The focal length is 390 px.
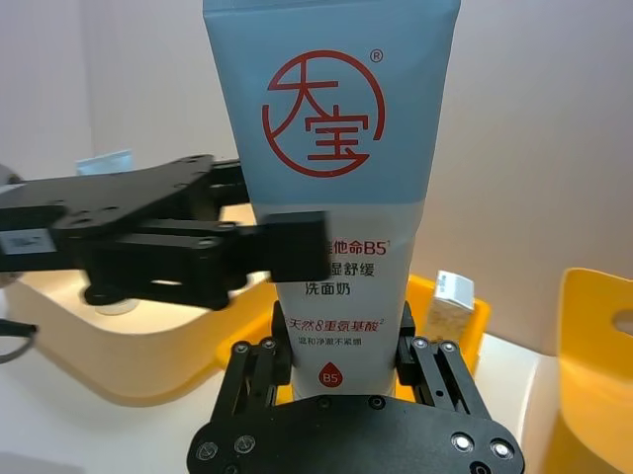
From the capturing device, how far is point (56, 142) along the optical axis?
2.320 feet

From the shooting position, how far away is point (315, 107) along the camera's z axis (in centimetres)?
9.7

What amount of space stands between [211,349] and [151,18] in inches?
21.92

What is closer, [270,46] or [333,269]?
[270,46]

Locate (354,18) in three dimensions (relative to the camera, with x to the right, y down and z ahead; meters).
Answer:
(0.008, -0.048, 0.084)

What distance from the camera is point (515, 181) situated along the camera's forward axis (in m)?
0.431

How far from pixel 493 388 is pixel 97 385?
38.3cm

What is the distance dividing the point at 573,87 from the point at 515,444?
39.7cm

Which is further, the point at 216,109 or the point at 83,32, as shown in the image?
the point at 83,32

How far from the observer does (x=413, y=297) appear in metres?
0.450

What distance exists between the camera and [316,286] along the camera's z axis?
5.31 inches

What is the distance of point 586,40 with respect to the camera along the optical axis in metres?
0.368

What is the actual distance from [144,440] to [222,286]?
255mm

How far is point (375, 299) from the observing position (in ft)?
0.445

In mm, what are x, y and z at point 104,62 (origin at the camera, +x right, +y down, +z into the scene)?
(-396, -324, 713)

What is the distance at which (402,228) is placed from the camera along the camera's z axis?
0.389 ft

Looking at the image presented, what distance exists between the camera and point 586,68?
374 mm

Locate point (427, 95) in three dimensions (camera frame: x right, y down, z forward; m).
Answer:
(0.026, -0.034, 0.094)

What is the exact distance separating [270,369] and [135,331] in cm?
33.4

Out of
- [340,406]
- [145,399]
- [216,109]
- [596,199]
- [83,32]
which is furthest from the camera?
[83,32]

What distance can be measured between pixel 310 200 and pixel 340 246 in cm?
1.9

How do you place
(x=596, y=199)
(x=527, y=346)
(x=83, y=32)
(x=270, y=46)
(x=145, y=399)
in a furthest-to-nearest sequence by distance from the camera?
(x=83, y=32), (x=527, y=346), (x=596, y=199), (x=145, y=399), (x=270, y=46)

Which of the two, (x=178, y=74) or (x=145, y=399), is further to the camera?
(x=178, y=74)
